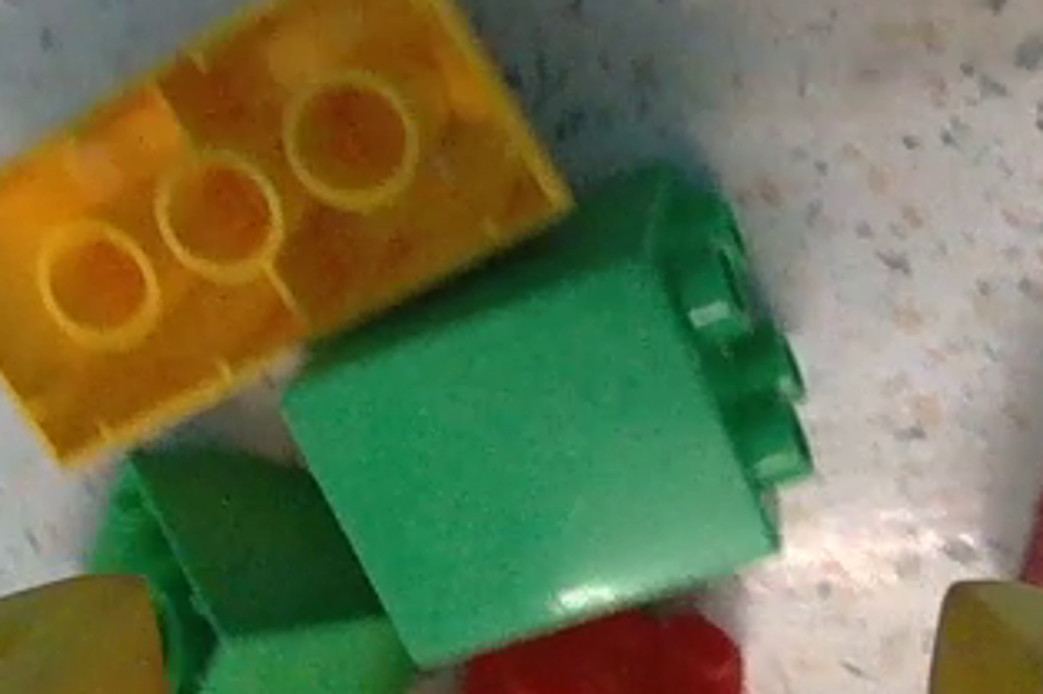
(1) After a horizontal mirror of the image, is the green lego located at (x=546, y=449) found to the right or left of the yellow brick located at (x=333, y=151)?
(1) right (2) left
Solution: 2
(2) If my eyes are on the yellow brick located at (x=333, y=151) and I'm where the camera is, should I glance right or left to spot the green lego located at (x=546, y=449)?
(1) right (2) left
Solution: 1
